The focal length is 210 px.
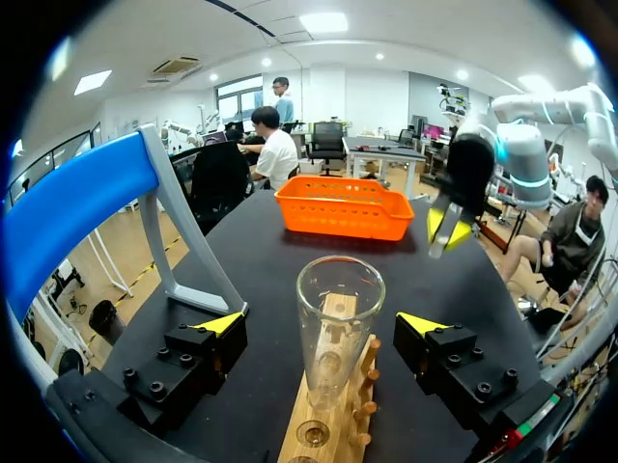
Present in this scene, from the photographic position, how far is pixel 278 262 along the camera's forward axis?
37.2 cm

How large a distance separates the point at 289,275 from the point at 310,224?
13.8 centimetres

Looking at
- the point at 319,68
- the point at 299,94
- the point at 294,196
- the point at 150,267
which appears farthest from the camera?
the point at 299,94

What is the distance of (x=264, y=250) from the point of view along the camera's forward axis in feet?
1.329

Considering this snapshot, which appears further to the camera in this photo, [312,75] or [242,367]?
[312,75]

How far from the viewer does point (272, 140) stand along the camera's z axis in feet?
4.165

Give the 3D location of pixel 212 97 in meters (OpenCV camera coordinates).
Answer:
(-3.181, -4.316, 4.426)

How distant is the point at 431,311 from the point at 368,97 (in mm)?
5152

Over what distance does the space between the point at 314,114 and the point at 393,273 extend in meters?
5.012

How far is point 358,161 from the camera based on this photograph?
1.698 meters

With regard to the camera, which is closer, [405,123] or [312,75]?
[312,75]

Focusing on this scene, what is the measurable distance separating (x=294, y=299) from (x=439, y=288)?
247mm

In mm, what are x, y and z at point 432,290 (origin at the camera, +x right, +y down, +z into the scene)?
(192, 84, 303)

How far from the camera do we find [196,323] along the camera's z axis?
249 mm

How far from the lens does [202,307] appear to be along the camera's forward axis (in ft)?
0.888

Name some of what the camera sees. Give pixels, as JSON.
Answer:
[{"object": "clear glass test tube", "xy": [338, 288]}]

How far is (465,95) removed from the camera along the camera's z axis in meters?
3.157

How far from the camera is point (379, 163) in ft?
12.062
